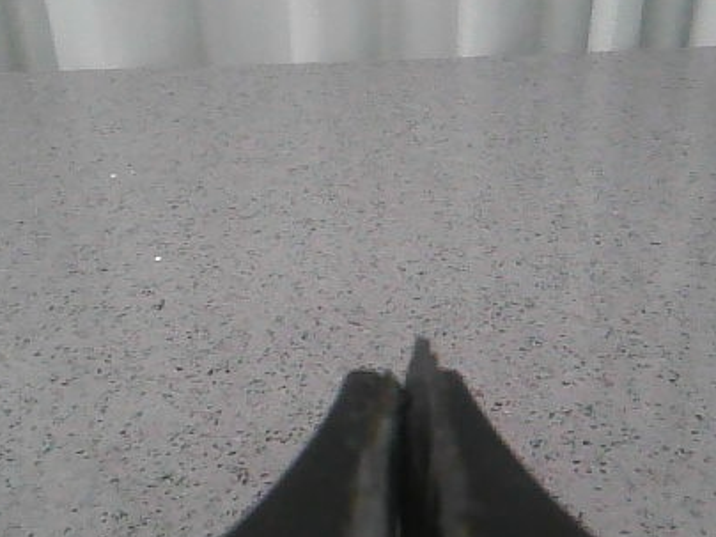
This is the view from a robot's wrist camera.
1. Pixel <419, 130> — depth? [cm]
57.0
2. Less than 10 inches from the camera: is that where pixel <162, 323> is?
No
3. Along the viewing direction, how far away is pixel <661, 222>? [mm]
461
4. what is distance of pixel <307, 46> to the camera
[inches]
26.6
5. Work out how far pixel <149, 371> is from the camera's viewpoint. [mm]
375
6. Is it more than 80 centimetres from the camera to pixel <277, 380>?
No
